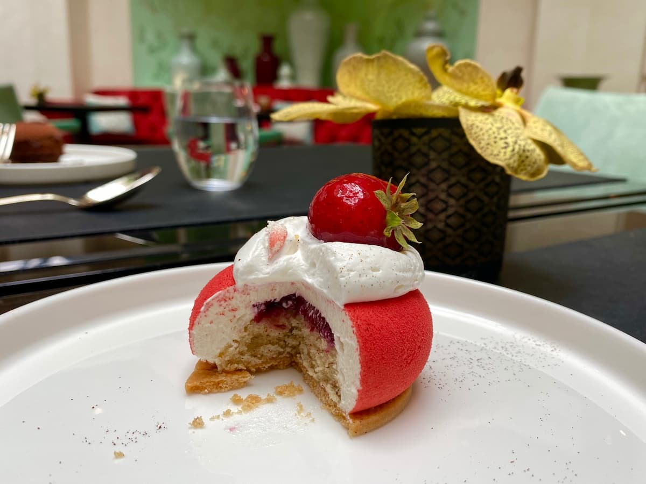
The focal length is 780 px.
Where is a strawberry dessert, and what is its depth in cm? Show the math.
Location: (323, 305)
Edge pixels: (188, 390), (420, 223)
Span in the image = √((420 - 188)² + (390 - 223)²) = 286 px
Actual span ≈ 9.0 cm
Depth = focal length × actual span / span in the image = 780 × 9.0 / 286 = 24.5 cm
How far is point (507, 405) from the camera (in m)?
0.236
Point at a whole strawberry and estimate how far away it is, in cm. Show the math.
Location: (363, 212)
Edge pixels: (310, 206), (421, 225)
Span in the image = √((421 - 310)² + (225 - 206)²) = 113 px
Actual span ≈ 3.5 cm
Depth = focal length × actual span / span in the image = 780 × 3.5 / 113 = 24.2 cm
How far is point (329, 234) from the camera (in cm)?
24.3
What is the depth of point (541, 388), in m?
0.243
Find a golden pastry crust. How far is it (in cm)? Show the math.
Location: (239, 378)
Edge pixels: (189, 376), (397, 415)
Span in the image = √((397 - 189)² + (415 - 376)²) = 212 px
Actual span ≈ 6.6 cm
Depth = focal length × actual span / span in the image = 780 × 6.6 / 212 = 24.3 cm
